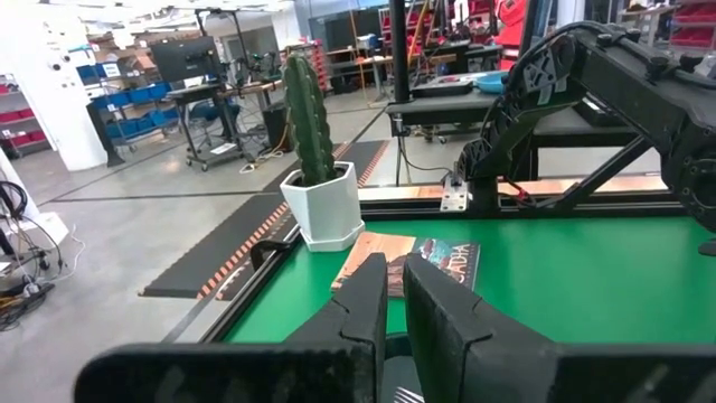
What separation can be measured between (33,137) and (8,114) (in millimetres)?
370

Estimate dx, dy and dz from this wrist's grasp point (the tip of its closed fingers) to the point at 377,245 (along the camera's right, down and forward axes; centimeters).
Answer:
(1.9, 5.4, 54.2)

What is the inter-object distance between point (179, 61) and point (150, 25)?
174.9 cm

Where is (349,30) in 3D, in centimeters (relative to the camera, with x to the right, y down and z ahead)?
(-17.6, -262.9, 545.1)

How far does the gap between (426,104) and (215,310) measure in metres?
1.599

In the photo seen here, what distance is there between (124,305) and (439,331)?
2601 mm

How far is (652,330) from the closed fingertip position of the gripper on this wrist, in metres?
0.462

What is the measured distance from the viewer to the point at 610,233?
587mm

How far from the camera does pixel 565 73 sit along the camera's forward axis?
0.415 metres

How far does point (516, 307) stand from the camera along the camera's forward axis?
0.479 metres

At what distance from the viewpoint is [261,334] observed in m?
0.514

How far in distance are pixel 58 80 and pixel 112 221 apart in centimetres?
255.8

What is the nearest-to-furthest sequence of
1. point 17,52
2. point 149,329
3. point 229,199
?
point 149,329, point 229,199, point 17,52

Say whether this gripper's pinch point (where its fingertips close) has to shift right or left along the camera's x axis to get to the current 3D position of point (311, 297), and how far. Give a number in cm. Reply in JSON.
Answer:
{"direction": "left", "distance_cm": 8.8}

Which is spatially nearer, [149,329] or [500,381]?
[500,381]

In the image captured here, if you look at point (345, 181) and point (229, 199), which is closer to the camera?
point (345, 181)

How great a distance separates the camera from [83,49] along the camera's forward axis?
15.159 feet

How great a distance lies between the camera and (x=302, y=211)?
2.154ft

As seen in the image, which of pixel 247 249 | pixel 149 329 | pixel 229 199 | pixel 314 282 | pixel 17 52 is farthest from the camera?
pixel 17 52

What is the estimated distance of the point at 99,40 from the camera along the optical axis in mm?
4686

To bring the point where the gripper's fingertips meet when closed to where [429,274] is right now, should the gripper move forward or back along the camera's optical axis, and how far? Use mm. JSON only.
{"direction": "back", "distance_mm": 22}

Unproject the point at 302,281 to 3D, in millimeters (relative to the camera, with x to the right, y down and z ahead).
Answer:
(-99, 129, 612)

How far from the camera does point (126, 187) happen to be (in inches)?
169.16

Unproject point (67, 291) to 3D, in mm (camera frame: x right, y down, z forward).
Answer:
(-1972, 582, 2406)

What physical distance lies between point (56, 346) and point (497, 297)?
2385 millimetres

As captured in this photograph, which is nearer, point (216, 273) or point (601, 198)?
point (601, 198)

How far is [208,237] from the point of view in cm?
276.3
